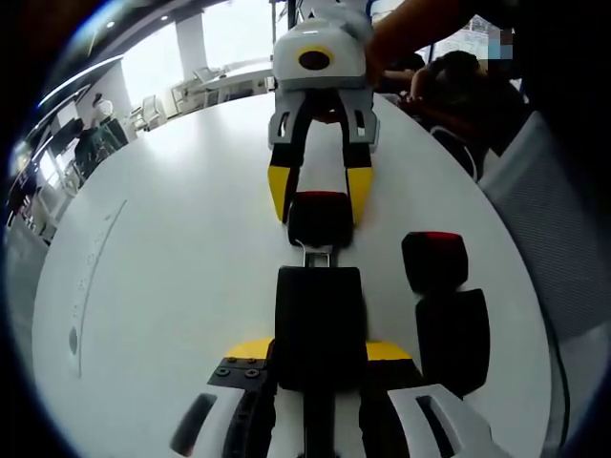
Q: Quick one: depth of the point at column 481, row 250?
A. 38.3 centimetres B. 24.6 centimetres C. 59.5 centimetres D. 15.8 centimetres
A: D
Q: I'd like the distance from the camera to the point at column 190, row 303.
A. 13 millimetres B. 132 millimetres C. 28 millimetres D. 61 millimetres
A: B
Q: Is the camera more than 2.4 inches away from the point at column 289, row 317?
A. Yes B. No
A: A
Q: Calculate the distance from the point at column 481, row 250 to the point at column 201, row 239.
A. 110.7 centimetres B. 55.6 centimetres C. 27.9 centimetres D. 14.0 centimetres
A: C
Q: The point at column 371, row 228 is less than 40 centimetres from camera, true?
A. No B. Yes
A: B
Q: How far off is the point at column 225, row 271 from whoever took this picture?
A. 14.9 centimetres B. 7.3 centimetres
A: A
